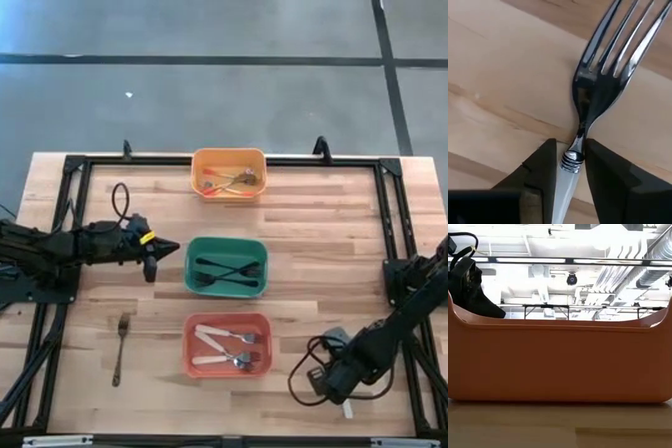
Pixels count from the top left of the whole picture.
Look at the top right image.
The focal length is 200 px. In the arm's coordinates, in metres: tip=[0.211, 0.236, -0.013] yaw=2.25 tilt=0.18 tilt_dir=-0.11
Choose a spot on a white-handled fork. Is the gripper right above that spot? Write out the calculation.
White-handled fork: pixel (590, 106)
Spot straight below the gripper: (573, 146)
Error right in the picture: about 0.006 m
Error up in the picture: about 0.027 m
Picture right, in the arm's axes = (cos(yaw), sin(yaw)) = (cos(2.25), sin(2.25)) = (-0.628, 0.778)
Picture up, in the arm's axes = (-sin(yaw), cos(yaw)) = (-0.778, -0.628)
Move = error right * picture right + error up * picture up = 0.006 * (-0.628, 0.778) + 0.027 * (-0.778, -0.628) = (-0.025, -0.012) m
New position = tip + move = (0.211, 0.236) + (-0.025, -0.012) = (0.186, 0.224) m
Distance to move = sqrt((-0.025)^2 + (-0.012)^2) = 0.028 m
Lined up (within 0.02 m)? 0.028 >= 0.02, so no
